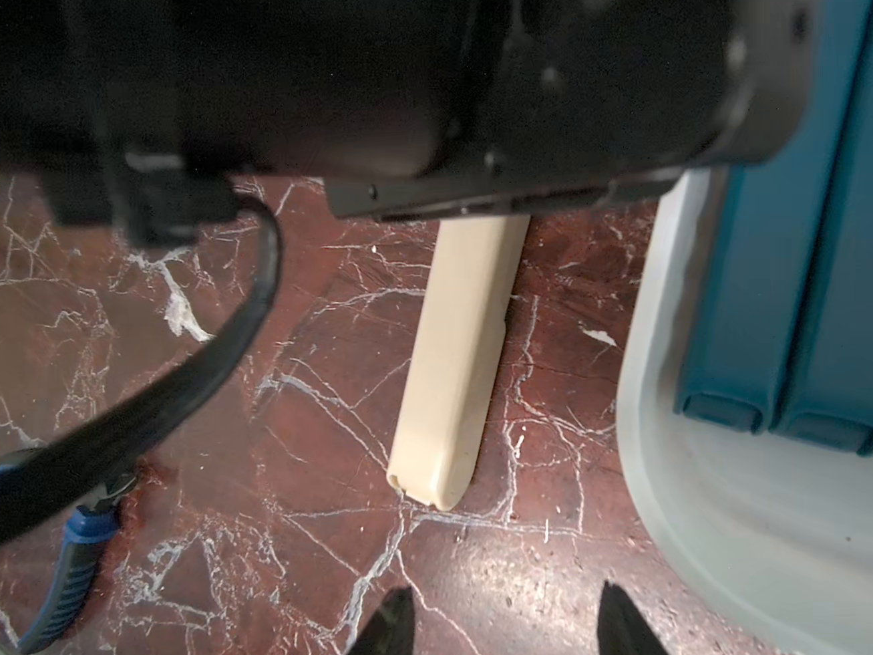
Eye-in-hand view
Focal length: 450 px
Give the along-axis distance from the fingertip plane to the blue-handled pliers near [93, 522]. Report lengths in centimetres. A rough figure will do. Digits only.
13
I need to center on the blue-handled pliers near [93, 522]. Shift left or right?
left
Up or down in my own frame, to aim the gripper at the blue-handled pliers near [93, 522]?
down
